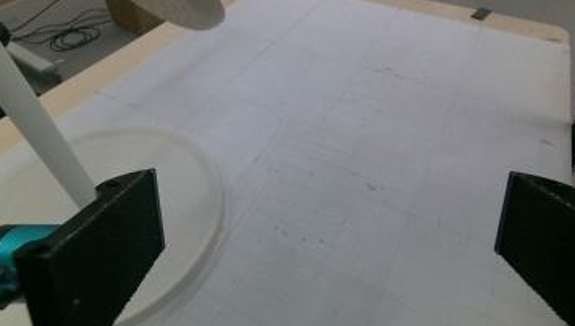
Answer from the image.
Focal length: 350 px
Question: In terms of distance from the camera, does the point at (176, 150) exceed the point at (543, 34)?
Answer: No.

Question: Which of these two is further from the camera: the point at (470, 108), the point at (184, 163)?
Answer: The point at (470, 108).

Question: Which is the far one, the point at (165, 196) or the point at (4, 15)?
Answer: The point at (4, 15).

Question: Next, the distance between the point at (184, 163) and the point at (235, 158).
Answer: 47 mm.

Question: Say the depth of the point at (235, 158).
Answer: 344 mm.

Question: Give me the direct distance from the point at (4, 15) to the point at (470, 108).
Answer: 2430 mm.

